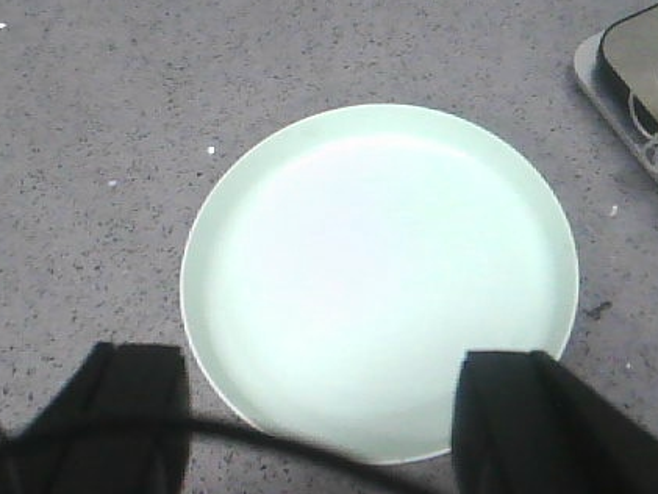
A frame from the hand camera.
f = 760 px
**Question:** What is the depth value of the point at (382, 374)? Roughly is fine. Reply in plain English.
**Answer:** Approximately 348 mm.

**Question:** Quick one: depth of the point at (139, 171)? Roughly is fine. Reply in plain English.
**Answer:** Its depth is about 425 mm.

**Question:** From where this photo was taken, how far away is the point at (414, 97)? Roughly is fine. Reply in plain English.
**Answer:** Around 423 mm.

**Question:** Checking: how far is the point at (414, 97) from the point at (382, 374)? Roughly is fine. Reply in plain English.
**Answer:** 161 mm or so.

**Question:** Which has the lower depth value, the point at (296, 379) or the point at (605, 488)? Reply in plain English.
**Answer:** The point at (605, 488), by the look of it.

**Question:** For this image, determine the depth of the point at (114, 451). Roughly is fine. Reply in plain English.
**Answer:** Close to 88 mm.

